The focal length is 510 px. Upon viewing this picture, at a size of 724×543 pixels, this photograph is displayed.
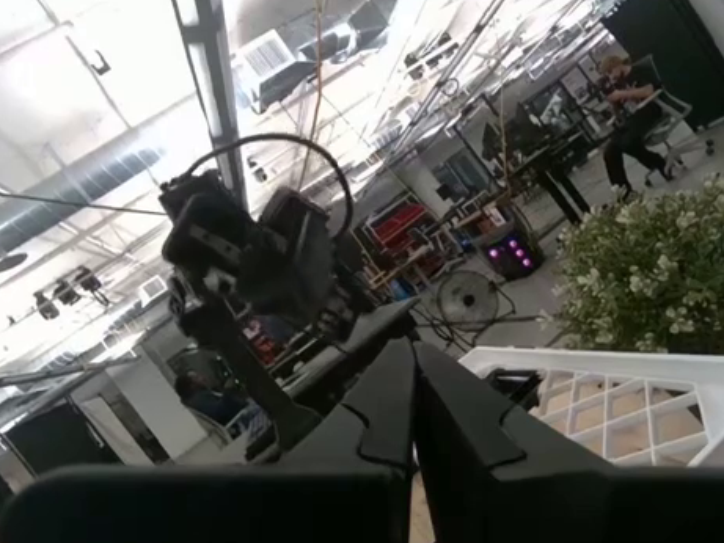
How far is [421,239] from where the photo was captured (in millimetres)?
4237

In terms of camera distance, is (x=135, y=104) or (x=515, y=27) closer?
(x=135, y=104)

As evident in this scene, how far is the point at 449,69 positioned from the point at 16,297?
3.973m

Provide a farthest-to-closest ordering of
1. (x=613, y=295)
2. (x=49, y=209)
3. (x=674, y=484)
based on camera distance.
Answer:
(x=49, y=209) → (x=613, y=295) → (x=674, y=484)

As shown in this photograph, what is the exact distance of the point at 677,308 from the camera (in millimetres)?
351

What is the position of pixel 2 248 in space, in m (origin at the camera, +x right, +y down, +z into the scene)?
(-2.296, -0.145, 3.230)

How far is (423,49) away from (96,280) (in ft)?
10.885

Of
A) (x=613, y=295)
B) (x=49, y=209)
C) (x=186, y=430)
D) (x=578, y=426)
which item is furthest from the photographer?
(x=186, y=430)

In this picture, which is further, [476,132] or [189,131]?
[476,132]

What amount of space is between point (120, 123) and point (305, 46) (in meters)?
1.359

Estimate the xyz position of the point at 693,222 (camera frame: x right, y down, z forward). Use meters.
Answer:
(0.246, -0.037, 0.374)

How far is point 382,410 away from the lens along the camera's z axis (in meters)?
0.072

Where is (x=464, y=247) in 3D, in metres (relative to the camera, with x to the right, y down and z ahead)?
(0.845, -0.200, 4.212)

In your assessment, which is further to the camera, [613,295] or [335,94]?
[335,94]

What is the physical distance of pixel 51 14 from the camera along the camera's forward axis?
246.2 centimetres

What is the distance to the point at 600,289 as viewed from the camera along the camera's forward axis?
1.300 ft

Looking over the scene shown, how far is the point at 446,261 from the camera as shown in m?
4.204

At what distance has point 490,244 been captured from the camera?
13.642 feet

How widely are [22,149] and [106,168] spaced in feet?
1.533

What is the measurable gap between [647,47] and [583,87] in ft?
2.321

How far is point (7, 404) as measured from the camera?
3.903 m

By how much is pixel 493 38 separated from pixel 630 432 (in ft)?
14.925

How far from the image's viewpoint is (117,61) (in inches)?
114.69
